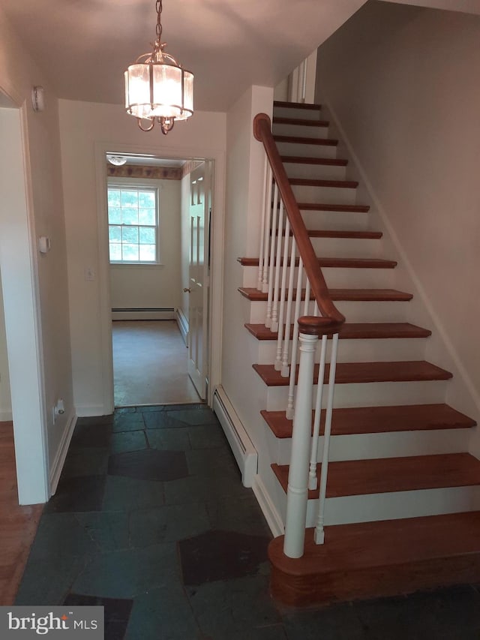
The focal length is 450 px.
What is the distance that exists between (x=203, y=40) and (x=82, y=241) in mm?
1707

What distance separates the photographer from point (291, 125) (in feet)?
12.7

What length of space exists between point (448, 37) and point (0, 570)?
337 centimetres

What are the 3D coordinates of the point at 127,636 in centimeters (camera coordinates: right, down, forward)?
(-41, 115, 165)

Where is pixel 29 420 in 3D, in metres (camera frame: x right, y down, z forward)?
(-1.08, 0.52, 2.33)

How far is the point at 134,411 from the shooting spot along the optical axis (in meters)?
3.60

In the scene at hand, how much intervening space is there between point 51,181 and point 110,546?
2043 millimetres

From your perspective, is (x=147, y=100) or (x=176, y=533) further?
(x=176, y=533)

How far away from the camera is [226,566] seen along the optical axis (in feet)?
6.62

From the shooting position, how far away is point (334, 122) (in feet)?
12.8

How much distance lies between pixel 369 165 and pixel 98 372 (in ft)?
8.37

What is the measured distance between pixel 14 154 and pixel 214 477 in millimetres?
1997

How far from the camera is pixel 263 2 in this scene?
171 centimetres

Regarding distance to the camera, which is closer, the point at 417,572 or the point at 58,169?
the point at 417,572

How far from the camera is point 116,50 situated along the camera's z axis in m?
2.20

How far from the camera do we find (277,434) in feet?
6.81

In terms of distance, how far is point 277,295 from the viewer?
240 centimetres

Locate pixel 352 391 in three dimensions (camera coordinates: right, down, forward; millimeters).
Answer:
(600, 379, 2418)

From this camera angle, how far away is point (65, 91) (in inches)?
113

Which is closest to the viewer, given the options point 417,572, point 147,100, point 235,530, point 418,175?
point 147,100

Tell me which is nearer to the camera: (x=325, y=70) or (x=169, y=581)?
(x=169, y=581)

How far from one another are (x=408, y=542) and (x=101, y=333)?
244 centimetres

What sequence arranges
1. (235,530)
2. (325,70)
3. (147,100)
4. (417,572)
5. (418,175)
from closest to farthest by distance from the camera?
1. (147,100)
2. (417,572)
3. (235,530)
4. (418,175)
5. (325,70)
